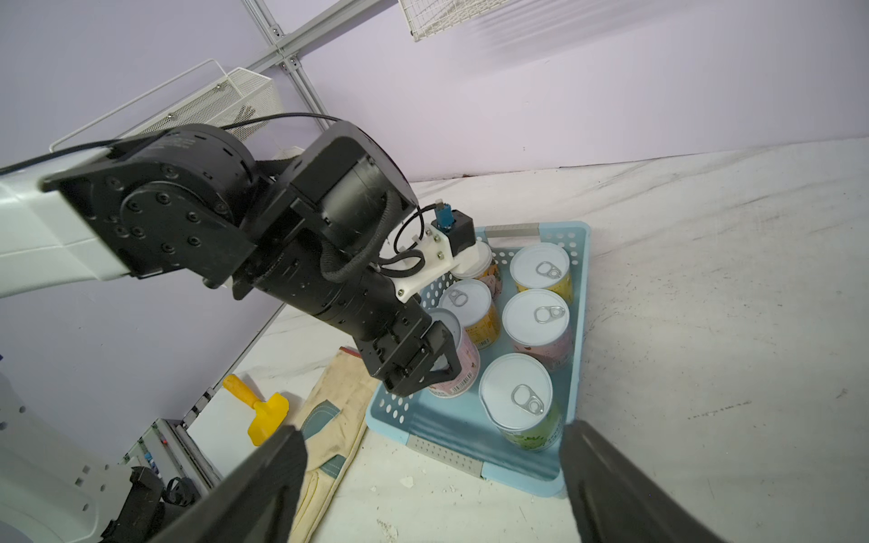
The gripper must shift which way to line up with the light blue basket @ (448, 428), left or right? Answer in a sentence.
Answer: With the gripper as reference, the light blue basket @ (448, 428) sits to the right.
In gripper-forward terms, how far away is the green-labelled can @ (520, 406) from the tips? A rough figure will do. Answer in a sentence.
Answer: Counting only the direction the gripper points, the green-labelled can @ (520, 406) is ahead of the jaw tips by 15 cm.
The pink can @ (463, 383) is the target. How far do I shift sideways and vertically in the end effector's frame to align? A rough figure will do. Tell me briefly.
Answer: Go 4 cm right and 17 cm down.
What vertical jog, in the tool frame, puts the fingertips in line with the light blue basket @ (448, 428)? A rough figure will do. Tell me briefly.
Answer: The gripper should go 25 cm down.
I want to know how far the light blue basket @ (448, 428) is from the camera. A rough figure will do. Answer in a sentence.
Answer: The camera is separated from the light blue basket @ (448, 428) by 38 cm.
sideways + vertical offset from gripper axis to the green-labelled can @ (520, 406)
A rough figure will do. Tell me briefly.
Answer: Go 9 cm right and 16 cm down.
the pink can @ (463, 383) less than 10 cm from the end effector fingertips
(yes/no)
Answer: no
